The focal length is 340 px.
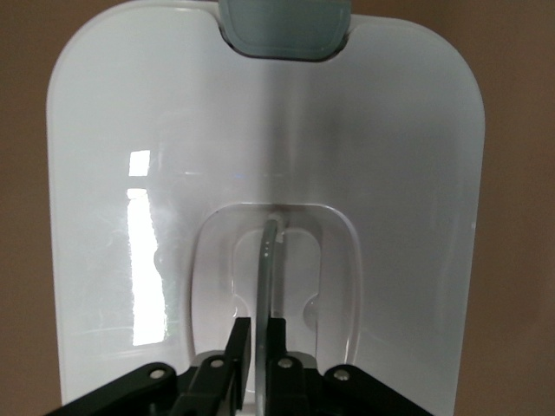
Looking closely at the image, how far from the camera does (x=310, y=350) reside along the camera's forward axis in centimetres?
21.2

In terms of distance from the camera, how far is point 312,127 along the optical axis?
19.3 centimetres

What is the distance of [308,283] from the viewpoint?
8.23 inches

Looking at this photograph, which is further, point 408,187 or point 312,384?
point 408,187

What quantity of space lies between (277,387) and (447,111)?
0.584ft

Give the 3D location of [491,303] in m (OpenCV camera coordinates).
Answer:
(0.227, 0.099, 0.358)

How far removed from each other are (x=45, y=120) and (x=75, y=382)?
217 mm

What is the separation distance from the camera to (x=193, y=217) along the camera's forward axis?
0.645 feet

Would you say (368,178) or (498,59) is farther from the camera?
(498,59)

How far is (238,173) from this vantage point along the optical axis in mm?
195

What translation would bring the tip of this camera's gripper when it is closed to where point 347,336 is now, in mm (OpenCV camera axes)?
(53, 17, 49)

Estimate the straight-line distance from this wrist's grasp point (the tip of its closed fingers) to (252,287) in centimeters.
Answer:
4.2

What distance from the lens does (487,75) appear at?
0.32 metres

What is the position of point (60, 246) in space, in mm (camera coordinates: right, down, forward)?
(-121, 19, 183)

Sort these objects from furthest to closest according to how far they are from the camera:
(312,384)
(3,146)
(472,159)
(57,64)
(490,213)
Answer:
(490,213), (3,146), (472,159), (57,64), (312,384)

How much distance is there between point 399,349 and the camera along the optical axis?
0.22m

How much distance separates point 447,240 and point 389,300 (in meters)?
0.05

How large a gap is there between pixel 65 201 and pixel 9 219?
6.58 inches

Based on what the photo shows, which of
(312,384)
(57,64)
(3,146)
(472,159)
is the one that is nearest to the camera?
(312,384)

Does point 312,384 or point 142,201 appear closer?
point 312,384

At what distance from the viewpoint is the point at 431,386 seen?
0.22 m

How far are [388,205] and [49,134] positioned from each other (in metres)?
0.19

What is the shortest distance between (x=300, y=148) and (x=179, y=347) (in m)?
0.14

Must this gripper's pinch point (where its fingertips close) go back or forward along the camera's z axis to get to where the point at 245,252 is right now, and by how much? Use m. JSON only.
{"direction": "forward", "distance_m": 0.036}

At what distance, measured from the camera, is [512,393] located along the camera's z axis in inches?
15.05

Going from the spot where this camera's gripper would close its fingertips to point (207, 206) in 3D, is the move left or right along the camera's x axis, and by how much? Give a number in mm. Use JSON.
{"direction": "left", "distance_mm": 32}

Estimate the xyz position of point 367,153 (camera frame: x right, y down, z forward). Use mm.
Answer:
(52, -34, 200)
